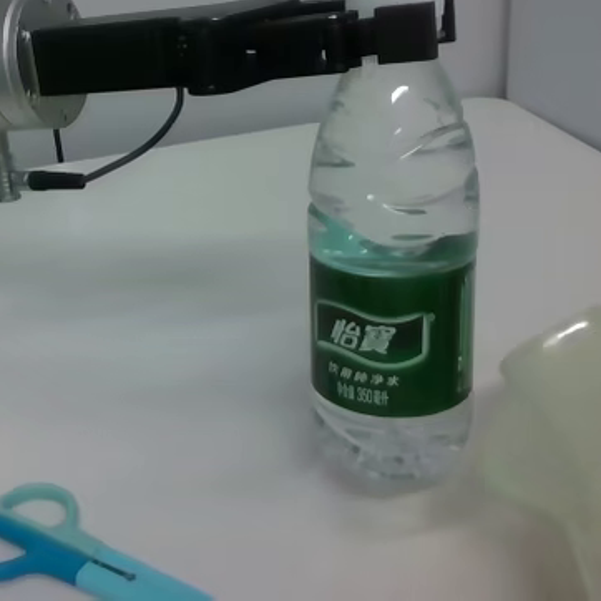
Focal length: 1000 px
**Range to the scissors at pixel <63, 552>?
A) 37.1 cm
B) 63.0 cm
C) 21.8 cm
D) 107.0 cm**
A

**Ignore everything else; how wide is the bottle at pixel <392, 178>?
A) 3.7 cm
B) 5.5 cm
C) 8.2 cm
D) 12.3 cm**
B

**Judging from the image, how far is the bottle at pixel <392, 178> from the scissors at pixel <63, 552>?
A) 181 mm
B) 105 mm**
A

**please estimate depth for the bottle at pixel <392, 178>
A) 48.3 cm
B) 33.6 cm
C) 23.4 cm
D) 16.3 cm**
B

